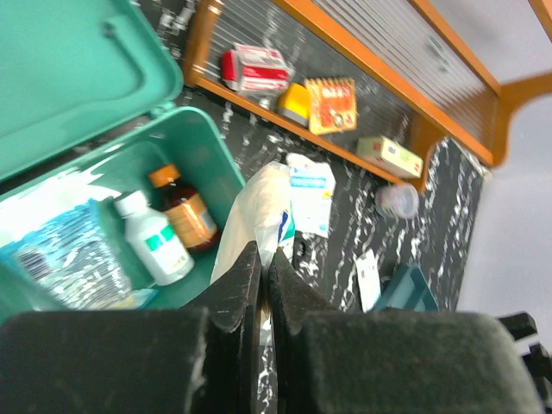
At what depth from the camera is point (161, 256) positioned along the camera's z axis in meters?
0.34

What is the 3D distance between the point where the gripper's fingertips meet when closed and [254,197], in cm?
2.7

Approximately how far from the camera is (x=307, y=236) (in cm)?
51.8

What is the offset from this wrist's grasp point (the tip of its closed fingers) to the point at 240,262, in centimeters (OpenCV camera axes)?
(-0.8, 0.0, -3.2)

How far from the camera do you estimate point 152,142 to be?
0.37 m

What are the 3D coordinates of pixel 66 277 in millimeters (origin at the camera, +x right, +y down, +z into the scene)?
(-179, 60, 295)

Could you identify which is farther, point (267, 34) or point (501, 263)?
point (501, 263)

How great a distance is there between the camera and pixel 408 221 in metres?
0.68

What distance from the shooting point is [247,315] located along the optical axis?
0.246ft

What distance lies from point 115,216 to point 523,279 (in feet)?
2.88

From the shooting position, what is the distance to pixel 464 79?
499mm

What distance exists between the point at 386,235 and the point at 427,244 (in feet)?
0.49

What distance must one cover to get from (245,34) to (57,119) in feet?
0.98

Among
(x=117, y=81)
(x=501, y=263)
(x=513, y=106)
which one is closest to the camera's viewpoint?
(x=117, y=81)

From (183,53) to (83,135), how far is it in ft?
0.69

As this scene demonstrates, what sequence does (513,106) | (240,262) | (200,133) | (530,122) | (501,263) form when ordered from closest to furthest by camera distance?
(240,262)
(200,133)
(513,106)
(530,122)
(501,263)

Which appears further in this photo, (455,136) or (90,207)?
(455,136)

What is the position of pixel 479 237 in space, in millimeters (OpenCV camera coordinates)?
(556, 75, 890)

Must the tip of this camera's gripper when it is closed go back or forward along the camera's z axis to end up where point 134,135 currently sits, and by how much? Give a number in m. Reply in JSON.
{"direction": "forward", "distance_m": 0.115}

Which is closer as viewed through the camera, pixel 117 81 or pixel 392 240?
pixel 117 81

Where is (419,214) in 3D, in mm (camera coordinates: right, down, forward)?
(314, 10, 707)

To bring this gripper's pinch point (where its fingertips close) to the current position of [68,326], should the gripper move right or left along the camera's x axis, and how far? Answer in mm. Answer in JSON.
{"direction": "left", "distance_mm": 18}

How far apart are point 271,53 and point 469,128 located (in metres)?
0.32

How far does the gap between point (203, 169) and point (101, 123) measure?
0.11 metres

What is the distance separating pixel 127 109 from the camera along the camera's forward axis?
26.1cm

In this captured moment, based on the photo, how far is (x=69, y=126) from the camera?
0.785 feet

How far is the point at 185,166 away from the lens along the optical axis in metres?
0.36
